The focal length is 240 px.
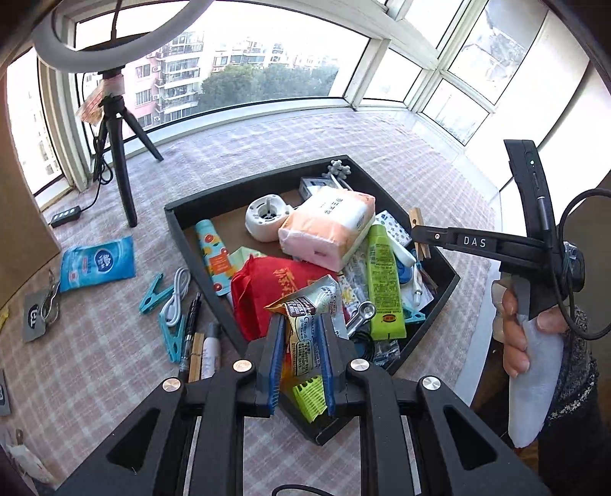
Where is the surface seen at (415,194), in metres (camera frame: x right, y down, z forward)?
(0.279, -0.153, 0.520)

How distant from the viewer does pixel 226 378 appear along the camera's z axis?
0.069m

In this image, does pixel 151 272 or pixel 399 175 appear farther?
pixel 399 175

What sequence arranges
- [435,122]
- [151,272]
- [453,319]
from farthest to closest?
[435,122], [453,319], [151,272]

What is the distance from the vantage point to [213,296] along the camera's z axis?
21.9cm

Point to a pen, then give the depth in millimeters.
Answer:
(191, 324), 227 millimeters

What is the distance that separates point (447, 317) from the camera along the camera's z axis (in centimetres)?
34.9

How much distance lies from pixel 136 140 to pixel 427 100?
142.8 cm

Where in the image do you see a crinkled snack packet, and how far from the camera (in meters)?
(306, 317), 0.116 meters

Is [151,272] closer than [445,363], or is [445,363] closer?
[151,272]

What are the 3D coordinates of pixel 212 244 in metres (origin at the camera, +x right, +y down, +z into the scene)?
(-0.111, -0.015, 0.277)

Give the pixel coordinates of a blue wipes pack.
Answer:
(97, 263)

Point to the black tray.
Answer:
(180,221)

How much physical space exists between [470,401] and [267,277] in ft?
1.302

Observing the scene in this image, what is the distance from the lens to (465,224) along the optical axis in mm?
545

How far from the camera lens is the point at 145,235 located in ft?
0.897

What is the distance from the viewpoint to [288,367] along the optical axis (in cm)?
11.2

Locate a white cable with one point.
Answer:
(178, 290)

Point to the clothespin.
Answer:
(416, 217)

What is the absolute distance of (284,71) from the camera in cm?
49.0

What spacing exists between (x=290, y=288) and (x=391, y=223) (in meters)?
0.243

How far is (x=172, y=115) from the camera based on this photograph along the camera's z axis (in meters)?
0.401

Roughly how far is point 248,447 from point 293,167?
1.273ft
